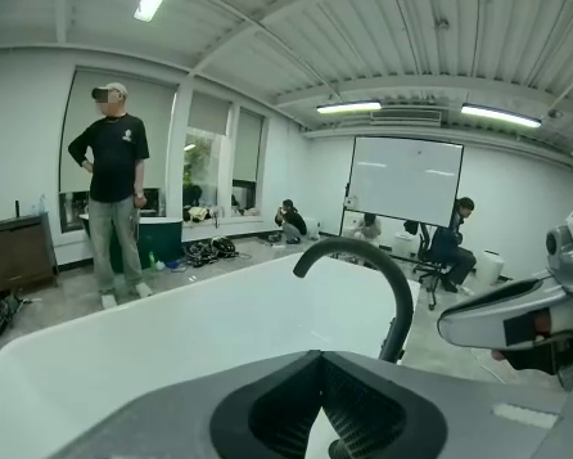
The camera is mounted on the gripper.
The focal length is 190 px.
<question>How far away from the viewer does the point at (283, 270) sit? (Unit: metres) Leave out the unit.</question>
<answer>1.03</answer>
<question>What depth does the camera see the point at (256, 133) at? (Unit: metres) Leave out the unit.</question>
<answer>3.80</answer>
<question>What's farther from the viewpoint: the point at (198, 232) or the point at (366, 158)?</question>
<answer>point at (198, 232)</answer>
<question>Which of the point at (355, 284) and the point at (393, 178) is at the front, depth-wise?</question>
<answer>point at (355, 284)</answer>
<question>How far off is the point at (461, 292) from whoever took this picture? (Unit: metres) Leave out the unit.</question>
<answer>1.81</answer>
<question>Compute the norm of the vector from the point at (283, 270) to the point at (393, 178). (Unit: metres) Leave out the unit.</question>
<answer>1.58</answer>
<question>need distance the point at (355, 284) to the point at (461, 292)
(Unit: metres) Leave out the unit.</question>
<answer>2.11</answer>
